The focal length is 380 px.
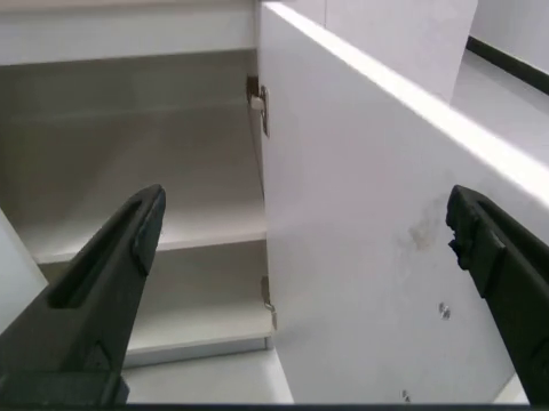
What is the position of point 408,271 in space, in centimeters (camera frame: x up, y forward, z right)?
(-3.5, 19.4, 7.0)

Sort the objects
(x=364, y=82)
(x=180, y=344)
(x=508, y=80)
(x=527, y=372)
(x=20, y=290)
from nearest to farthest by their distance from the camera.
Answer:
(x=527, y=372), (x=364, y=82), (x=20, y=290), (x=180, y=344), (x=508, y=80)

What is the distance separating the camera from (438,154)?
0.512 feet

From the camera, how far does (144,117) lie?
0.91 meters

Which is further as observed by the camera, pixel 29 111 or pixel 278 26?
pixel 29 111

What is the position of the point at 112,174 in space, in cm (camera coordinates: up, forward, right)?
(6.2, 74.2, -32.0)

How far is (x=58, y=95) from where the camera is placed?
0.88 meters

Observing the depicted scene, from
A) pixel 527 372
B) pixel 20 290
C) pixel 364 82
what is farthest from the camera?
pixel 20 290

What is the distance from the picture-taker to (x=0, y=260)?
1.815ft

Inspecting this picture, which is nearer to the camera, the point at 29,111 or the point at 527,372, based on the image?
the point at 527,372

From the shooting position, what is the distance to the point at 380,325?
252mm

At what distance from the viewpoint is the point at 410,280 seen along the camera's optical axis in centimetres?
19.5

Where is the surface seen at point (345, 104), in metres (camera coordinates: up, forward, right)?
(0.062, 0.227, 0.043)

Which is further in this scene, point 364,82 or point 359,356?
point 359,356

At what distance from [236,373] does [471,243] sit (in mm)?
817

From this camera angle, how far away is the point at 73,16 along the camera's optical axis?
1.187 feet

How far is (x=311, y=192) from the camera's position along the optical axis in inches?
13.12

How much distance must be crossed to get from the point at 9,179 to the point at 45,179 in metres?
0.07

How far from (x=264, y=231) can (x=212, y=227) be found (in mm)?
87

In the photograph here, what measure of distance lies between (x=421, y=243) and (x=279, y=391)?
728mm

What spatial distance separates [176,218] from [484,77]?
6.350 feet

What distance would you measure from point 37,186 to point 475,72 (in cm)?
207.5

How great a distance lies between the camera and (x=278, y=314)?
2.158 ft
